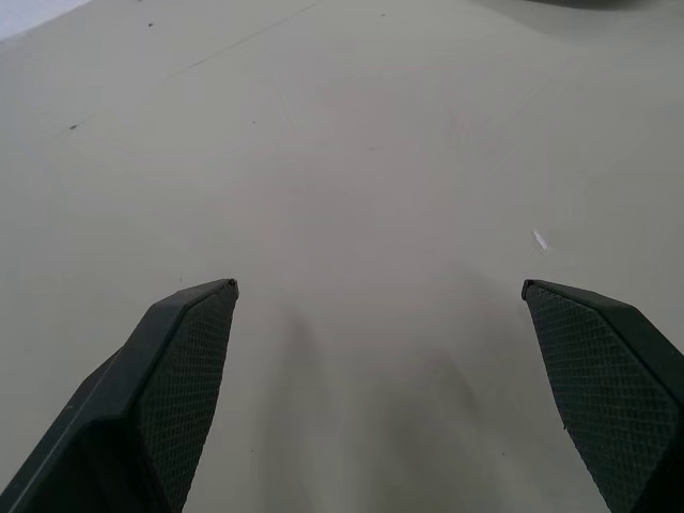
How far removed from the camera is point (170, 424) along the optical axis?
0.066 metres

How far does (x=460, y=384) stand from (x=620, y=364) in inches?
1.78

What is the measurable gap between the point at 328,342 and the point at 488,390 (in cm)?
4.5

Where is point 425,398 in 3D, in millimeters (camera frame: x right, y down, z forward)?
(22, 36, 107)

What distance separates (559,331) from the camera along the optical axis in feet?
0.290

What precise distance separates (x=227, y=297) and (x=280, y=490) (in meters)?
0.050

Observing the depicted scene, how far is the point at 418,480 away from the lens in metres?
0.099

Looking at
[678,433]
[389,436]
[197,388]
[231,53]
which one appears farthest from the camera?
[231,53]

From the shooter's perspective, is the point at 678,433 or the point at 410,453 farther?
the point at 410,453

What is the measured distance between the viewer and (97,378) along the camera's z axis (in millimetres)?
61

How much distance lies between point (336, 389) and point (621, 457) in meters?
0.066

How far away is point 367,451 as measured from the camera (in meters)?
0.104

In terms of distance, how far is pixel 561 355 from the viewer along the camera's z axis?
87 millimetres

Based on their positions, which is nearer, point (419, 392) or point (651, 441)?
point (651, 441)

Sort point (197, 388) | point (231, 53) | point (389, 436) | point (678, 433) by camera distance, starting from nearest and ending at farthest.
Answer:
point (678, 433) → point (197, 388) → point (389, 436) → point (231, 53)

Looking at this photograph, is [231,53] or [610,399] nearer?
[610,399]

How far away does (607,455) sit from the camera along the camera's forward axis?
7.1 centimetres

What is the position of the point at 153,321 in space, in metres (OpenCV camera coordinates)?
(-0.032, 0.010, 0.070)

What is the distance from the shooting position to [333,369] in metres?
0.117

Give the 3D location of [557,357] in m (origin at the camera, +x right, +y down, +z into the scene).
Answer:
(0.046, 0.021, 0.088)

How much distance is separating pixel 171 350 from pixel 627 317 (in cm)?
7.7

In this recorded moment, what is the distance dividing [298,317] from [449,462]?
56 millimetres

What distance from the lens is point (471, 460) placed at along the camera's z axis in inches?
3.91
